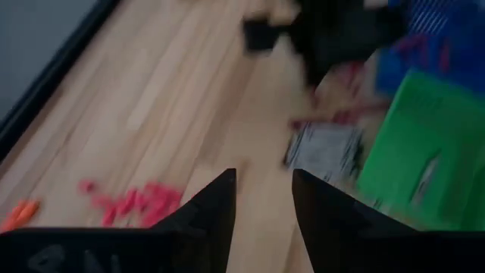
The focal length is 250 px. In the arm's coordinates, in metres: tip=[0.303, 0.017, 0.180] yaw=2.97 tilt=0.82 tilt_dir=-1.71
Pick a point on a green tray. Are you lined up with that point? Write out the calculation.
Green tray: pixel (421, 177)
Where the gripper would land if lowered straight down: (259, 231)
Offset right in the image ≈ 0.191 m
Offset up in the image ≈ 0.056 m
Image right, in the arm's axes = (cos(yaw), sin(yaw)) = (cos(2.97), sin(2.97)) = (-0.985, 0.171)
Image up, in the arm's axes = (-sin(yaw), cos(yaw)) = (-0.171, -0.985)
Move = offset right × image right + offset up × image up = 0.191 × (-0.985, 0.171) + 0.056 × (-0.171, -0.985) = (-0.198, -0.022) m
Goal = tip + move = (0.303, 0.017) + (-0.198, -0.022) = (0.105, -0.005) m
Distance to move = √((-0.198)² + (-0.022)²) = 0.199 m
Lined up (within 0.02 m)? 0.199 ≥ 0.02, so no
